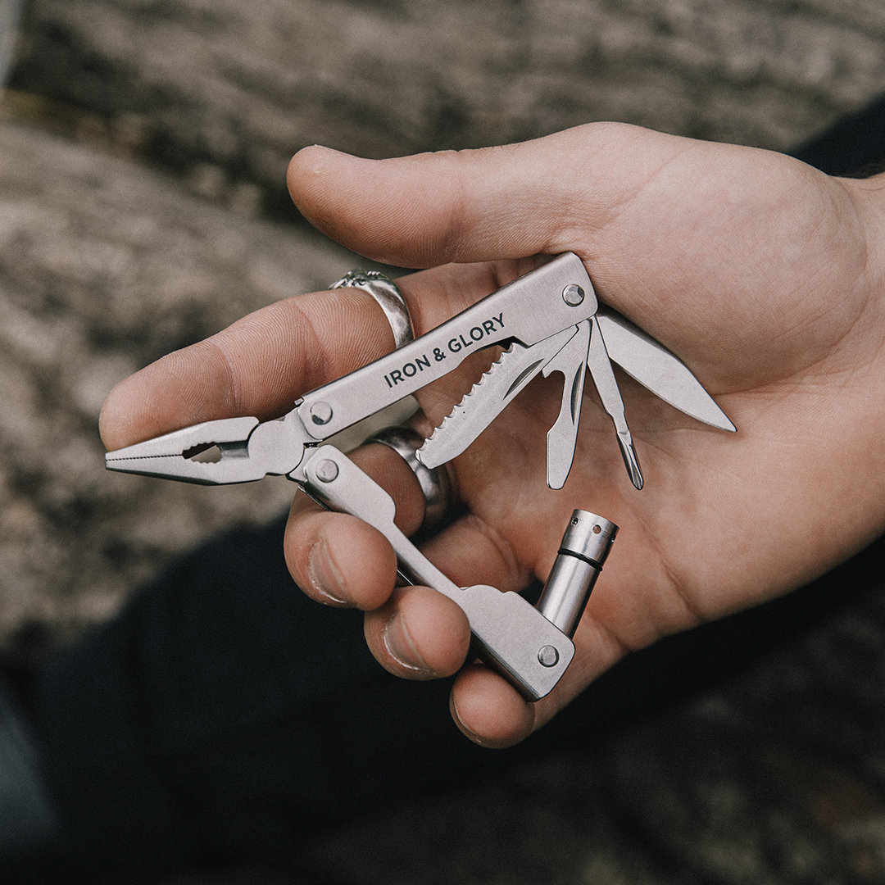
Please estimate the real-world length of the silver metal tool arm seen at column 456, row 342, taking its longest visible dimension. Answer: 2.5 inches
